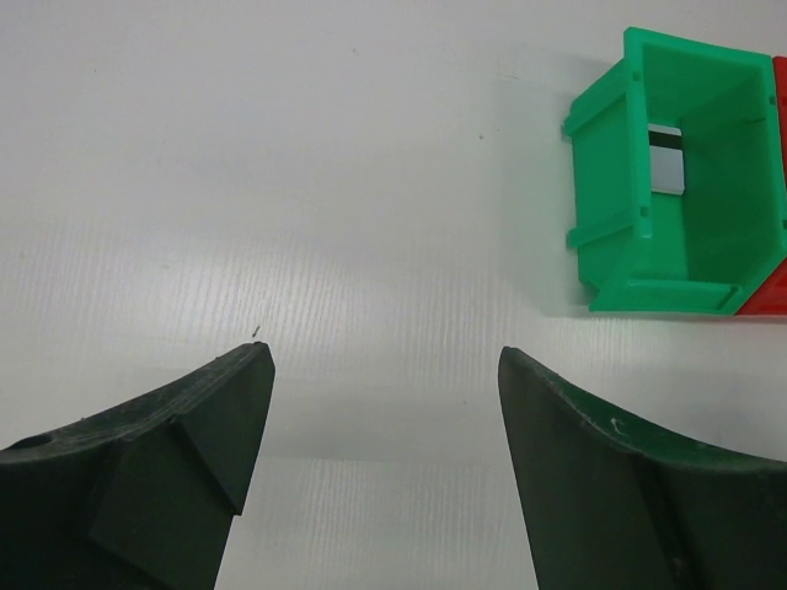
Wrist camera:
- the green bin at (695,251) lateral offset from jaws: 9 inches to the right
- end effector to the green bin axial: 7 inches
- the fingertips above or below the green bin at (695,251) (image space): below
